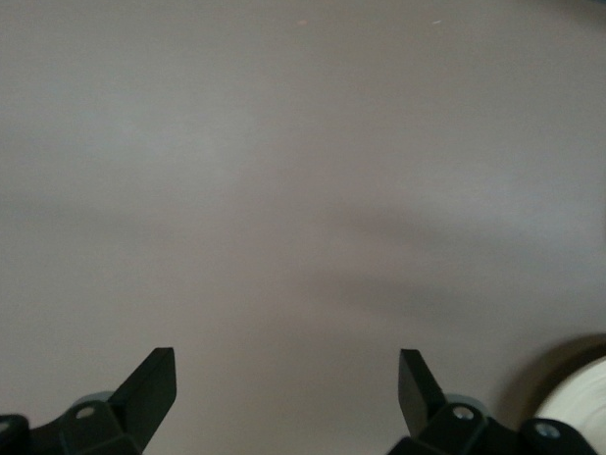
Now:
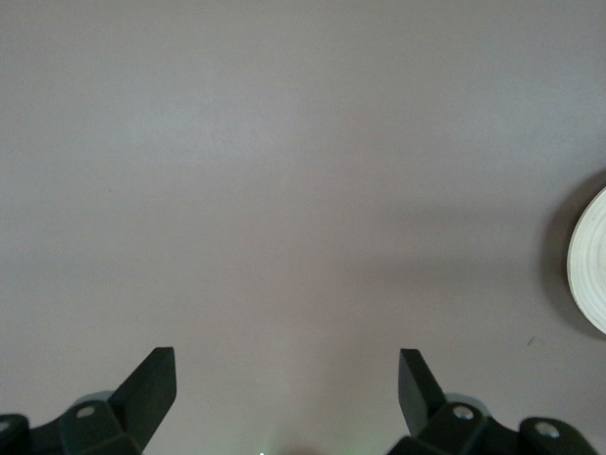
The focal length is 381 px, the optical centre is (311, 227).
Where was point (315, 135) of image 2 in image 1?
[248, 230]
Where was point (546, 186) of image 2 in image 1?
[514, 343]
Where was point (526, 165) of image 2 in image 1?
[496, 314]
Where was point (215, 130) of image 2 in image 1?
[118, 197]
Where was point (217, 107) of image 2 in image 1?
[126, 167]
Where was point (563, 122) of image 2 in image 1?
[546, 272]
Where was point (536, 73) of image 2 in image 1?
[527, 210]
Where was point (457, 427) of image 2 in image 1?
on the gripper
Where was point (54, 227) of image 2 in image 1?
out of view
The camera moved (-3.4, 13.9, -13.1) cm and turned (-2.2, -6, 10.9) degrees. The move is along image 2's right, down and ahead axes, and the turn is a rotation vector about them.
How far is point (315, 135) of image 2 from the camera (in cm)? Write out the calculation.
In image 1: (248, 230)
Lens distortion: small
Corrected for the turn = (248, 230) rotated by (2.2, 6, -10.9) degrees = (289, 223)
Disparity in y = 223 - 135 = 88 px
Pixels from centre = 223 - 227 = -4 px
Depth = (focal length * move down - pixels from centre * move ahead) / disparity = (381 * 13.9 - (-4) * (-13.1)) / 88 = (5295.9 - 52.4) / 88 = 5243.5 / 88 = 59.6 cm
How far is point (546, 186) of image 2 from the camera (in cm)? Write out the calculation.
In image 1: (514, 343)
Lens distortion: small
Corrected for the turn = (514, 343) rotated by (2.2, 6, -10.9) degrees = (585, 288)
Disparity in y = 288 - 186 = 102 px
Pixels from centre = 288 - 227 = 61 px
Depth = (focal length * move down - pixels from centre * move ahead) / disparity = (381 * 13.9 - 61 * (-13.1)) / 102 = (5295.9 - (-799.1)) / 102 = 6095 / 102 = 59.8 cm
